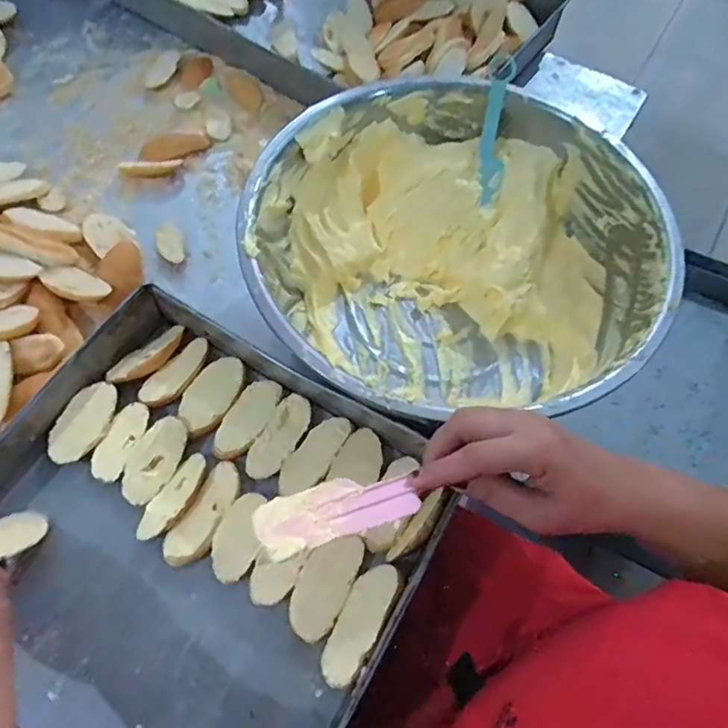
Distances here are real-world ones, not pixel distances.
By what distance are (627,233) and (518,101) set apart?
180 millimetres

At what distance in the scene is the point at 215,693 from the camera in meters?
0.442

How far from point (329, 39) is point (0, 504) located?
735 mm

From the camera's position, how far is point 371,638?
0.437m

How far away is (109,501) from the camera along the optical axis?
507 mm

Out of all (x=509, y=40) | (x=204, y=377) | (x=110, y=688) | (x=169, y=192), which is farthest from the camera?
(x=509, y=40)

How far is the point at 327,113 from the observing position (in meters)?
0.555

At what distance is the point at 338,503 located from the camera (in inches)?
12.22

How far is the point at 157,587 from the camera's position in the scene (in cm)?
47.9

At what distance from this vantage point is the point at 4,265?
0.569 metres

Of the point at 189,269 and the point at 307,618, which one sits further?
the point at 189,269

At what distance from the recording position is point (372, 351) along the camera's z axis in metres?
0.589

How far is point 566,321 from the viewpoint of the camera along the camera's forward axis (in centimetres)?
59.3

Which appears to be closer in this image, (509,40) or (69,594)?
(69,594)

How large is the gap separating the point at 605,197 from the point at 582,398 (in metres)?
0.264

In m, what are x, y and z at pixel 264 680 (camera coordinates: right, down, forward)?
(-0.080, 0.255, 0.446)

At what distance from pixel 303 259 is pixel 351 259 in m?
0.055

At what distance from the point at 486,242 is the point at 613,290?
0.452ft

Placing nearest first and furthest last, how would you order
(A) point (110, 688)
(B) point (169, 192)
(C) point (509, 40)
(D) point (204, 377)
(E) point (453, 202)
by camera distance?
1. (A) point (110, 688)
2. (D) point (204, 377)
3. (E) point (453, 202)
4. (B) point (169, 192)
5. (C) point (509, 40)

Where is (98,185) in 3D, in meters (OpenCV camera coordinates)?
(-0.327, -0.220, 0.682)

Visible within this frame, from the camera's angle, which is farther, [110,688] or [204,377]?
[204,377]

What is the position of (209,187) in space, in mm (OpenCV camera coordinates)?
(-192, -219, 685)

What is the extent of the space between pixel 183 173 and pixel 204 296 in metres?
0.197
